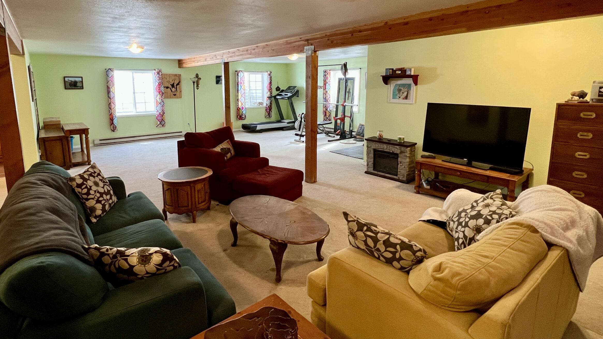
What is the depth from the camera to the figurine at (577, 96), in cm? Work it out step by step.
Edges: (564, 100), (588, 100)
Physical span parallel to the image plane ≈ 27.3 cm
Apparent span = 588 − 564 = 24 px
Focal length ≈ 290 px
Depth = focal length × physical span ÷ apparent span = 290 × 27.3 ÷ 24 = 329.9 cm
